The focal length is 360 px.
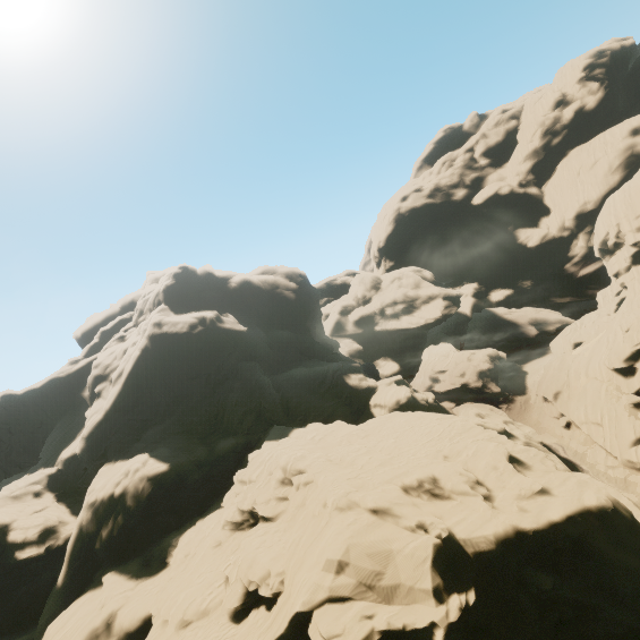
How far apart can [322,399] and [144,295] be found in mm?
38711

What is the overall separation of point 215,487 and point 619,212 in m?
66.1

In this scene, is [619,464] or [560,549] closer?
[560,549]

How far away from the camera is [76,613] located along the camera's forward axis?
27991 millimetres

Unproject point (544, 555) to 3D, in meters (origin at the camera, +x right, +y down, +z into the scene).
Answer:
(13.58, 14.34, 21.65)

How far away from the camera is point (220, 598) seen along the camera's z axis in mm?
22385

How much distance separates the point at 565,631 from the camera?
66.7ft

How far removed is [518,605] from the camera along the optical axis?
19757 millimetres

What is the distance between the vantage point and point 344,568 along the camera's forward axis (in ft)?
60.5

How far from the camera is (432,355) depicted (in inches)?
2828

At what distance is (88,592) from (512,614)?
3212 centimetres

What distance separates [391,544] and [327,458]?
37.5 ft

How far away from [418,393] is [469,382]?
1624 cm

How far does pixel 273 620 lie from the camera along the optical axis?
61.1 feet

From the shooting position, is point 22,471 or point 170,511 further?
point 22,471

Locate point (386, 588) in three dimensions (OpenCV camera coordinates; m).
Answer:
(3.29, 13.30, 17.60)

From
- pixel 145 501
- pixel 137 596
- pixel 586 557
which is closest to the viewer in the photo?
pixel 586 557

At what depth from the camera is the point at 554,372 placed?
52870 millimetres

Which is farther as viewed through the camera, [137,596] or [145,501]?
[145,501]

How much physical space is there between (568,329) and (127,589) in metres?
67.1

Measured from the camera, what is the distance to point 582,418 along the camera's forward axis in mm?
42633

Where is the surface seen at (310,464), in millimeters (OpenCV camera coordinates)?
(-751, 11961, 29417)

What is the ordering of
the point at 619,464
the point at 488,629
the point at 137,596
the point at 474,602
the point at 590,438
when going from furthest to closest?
the point at 590,438 > the point at 619,464 > the point at 137,596 > the point at 488,629 > the point at 474,602
